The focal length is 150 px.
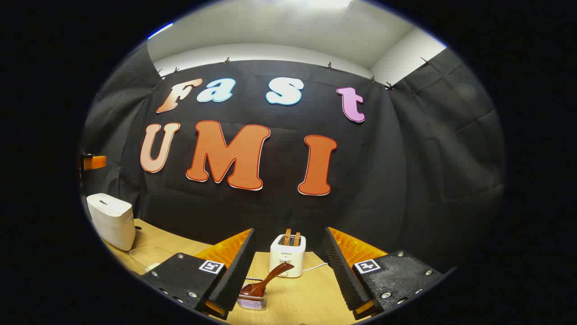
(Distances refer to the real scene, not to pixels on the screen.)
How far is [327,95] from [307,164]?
50.0cm

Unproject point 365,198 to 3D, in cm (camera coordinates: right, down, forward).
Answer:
(38.0, 18.7, 63.9)

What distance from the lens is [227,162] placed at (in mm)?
553

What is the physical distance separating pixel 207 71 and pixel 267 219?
106.2 centimetres

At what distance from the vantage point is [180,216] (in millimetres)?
511

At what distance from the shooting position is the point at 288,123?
0.64 m

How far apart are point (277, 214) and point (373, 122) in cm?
82.0

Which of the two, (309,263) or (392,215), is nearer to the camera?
(309,263)

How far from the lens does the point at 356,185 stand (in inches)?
26.32

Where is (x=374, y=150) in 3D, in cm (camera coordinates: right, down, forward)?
(47.1, -9.4, 70.2)

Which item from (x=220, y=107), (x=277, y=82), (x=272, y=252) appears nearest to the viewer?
(x=272, y=252)

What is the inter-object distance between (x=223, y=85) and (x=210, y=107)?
189mm

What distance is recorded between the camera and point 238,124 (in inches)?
23.10

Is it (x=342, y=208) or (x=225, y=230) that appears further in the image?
(x=342, y=208)

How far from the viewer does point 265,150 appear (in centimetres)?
59.3

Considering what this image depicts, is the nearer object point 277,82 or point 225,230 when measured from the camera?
point 225,230

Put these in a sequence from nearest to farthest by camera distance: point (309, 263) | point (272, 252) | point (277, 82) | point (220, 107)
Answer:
point (272, 252) → point (309, 263) → point (220, 107) → point (277, 82)

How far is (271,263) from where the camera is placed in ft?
1.27

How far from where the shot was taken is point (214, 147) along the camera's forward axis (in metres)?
0.55

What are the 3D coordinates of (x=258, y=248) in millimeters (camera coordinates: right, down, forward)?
(-149, 450, 575)

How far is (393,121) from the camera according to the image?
81.6 centimetres

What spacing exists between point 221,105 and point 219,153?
28.6cm

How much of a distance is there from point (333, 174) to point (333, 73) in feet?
2.74
